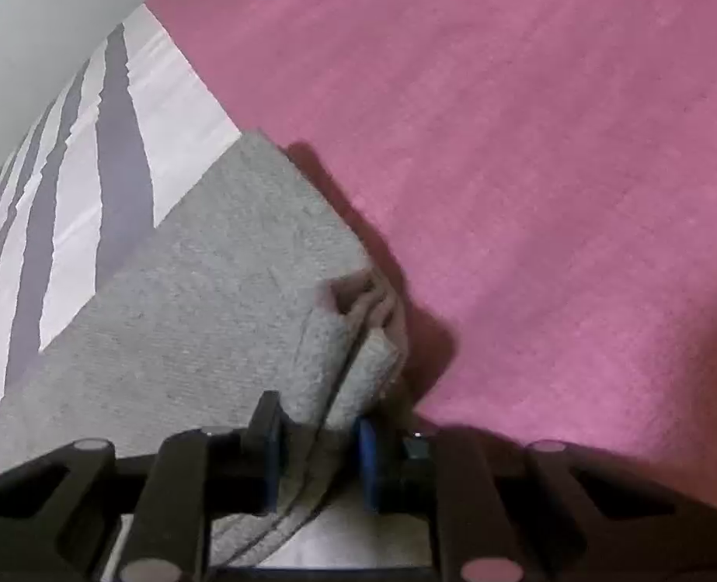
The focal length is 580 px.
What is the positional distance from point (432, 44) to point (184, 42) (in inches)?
13.93

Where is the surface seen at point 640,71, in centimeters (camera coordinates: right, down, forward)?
(8.5, -6.5, 15.0)

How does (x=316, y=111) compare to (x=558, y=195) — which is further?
(x=316, y=111)

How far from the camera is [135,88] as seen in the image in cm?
50.1

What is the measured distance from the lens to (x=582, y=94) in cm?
16.0

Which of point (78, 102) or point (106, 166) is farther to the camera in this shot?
point (78, 102)

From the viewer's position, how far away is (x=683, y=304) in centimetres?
11.0

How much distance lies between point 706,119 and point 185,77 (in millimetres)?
385

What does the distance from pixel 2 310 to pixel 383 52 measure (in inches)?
14.11

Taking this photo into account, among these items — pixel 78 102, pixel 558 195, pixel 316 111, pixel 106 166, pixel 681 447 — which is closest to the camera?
pixel 681 447

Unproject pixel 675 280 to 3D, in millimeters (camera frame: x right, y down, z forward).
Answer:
(70, -2, 114)

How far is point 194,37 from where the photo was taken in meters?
0.479

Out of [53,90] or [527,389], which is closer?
[527,389]

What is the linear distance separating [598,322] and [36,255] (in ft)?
1.396

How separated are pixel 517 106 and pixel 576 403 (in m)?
0.102

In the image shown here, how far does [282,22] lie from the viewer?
353mm

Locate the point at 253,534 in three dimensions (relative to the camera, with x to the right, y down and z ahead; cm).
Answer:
(-2.4, 5.6, 12.3)

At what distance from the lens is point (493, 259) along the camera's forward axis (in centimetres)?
14.8

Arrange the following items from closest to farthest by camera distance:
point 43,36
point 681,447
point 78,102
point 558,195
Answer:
point 681,447
point 558,195
point 78,102
point 43,36

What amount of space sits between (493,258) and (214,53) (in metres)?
0.339

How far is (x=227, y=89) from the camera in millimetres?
336

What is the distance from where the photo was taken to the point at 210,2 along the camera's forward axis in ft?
1.769

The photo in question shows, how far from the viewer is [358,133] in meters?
0.219
